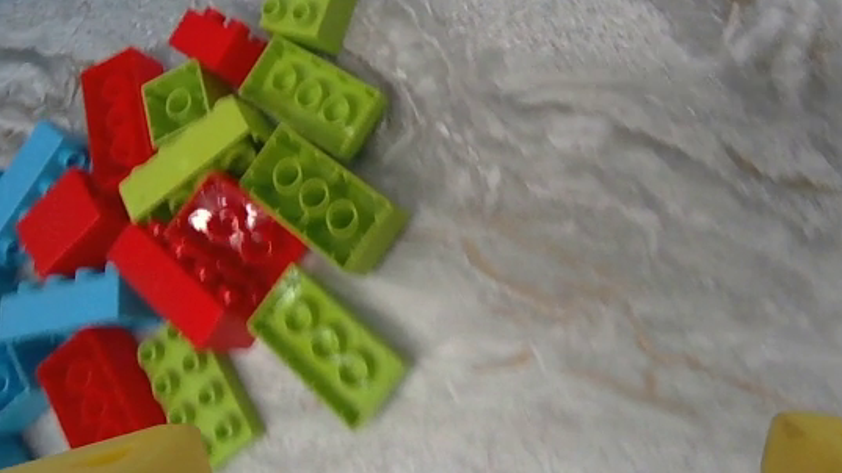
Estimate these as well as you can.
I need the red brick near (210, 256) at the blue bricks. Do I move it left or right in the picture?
left

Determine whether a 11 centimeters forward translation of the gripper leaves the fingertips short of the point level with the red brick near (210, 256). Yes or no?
Yes.

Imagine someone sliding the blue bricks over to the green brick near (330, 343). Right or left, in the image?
right

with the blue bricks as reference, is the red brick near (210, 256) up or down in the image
down

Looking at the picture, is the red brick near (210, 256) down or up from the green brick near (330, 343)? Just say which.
up

